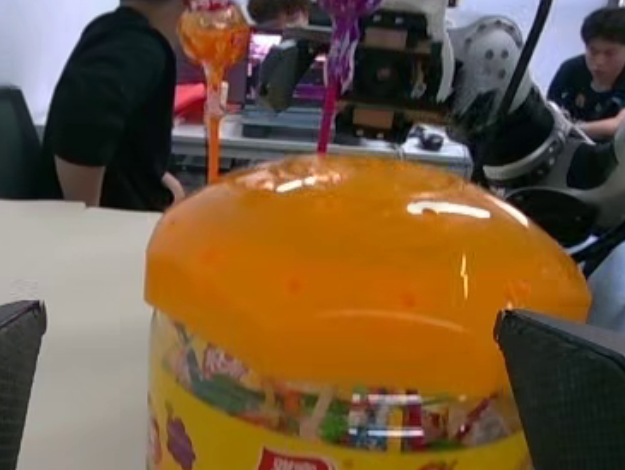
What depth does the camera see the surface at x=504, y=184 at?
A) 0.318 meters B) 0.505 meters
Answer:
B
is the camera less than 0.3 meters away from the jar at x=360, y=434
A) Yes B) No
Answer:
A
